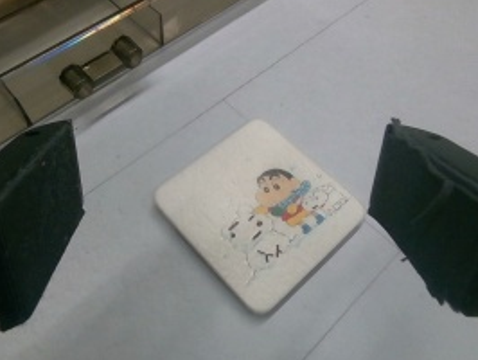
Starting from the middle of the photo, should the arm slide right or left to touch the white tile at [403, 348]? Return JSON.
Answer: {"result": "right"}
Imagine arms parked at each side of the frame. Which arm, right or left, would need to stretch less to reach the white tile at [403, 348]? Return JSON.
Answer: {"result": "right"}
